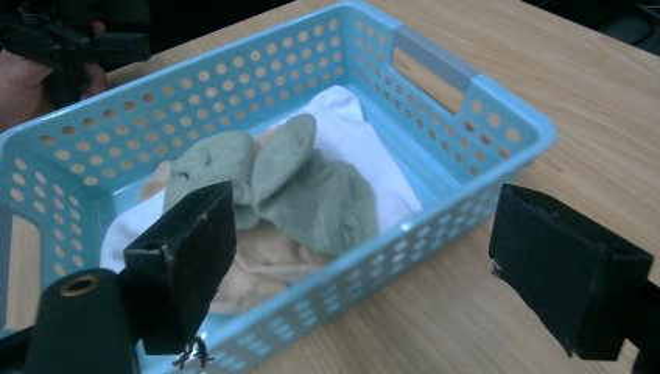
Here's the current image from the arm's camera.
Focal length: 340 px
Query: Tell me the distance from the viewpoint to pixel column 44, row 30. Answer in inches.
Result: Roughly 11 inches from the viewpoint.
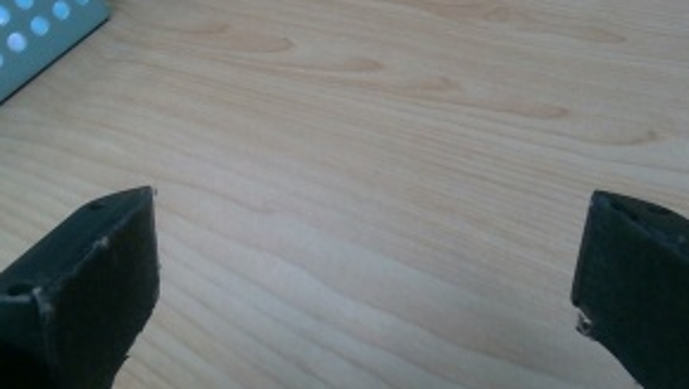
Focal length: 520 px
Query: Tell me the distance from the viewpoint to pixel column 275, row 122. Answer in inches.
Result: Roughly 9 inches from the viewpoint.
